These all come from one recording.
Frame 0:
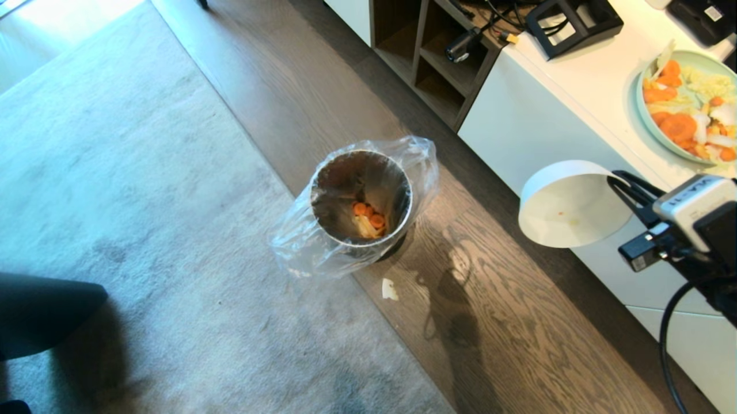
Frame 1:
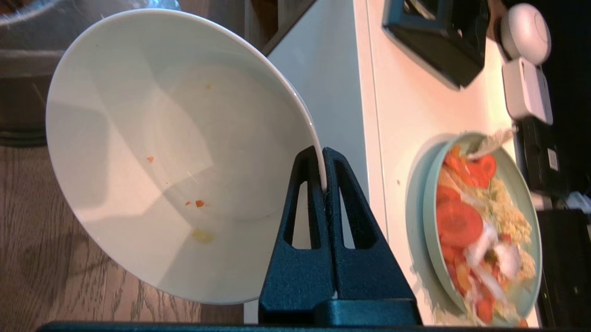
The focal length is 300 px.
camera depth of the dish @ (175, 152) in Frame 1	7 inches.
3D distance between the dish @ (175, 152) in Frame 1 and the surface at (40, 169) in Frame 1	19 inches.
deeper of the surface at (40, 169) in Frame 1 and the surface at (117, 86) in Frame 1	The surface at (40, 169) in Frame 1.
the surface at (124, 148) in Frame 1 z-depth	7 inches.
